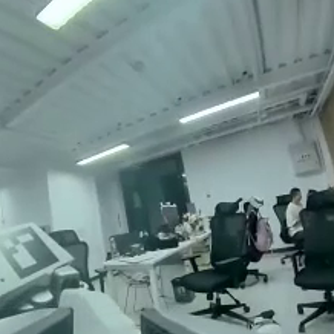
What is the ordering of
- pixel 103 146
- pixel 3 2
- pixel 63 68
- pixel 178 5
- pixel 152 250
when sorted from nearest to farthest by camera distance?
pixel 3 2 → pixel 178 5 → pixel 63 68 → pixel 152 250 → pixel 103 146

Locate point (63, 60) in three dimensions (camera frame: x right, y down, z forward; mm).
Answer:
(-1026, -1155, 2181)

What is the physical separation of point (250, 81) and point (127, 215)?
10.632 ft

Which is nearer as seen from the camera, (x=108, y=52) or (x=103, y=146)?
(x=108, y=52)

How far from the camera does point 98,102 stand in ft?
10.368

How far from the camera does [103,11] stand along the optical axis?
177.4 centimetres

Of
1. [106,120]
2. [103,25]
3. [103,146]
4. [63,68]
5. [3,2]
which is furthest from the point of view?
[103,146]

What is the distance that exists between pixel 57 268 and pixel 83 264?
231.0 cm

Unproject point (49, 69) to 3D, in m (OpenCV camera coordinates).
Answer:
(-1.216, -1.105, 2.232)

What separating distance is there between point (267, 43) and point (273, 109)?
1.831 metres

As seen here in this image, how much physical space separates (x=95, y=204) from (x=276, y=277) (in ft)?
11.498

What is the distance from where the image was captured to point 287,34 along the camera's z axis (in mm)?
2576

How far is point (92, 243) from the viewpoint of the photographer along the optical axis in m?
4.248

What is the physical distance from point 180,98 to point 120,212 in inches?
95.93

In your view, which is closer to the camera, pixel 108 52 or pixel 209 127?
pixel 108 52

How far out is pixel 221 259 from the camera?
7.372ft

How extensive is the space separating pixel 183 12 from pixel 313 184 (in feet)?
12.599

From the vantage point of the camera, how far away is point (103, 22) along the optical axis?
1.891 m

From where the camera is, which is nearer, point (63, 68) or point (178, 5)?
point (178, 5)

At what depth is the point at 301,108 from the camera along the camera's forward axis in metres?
4.173

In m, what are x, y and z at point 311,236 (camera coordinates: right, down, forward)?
(1.400, 0.611, 2.061)

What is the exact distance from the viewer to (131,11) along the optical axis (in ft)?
6.111

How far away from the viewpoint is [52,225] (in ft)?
12.075
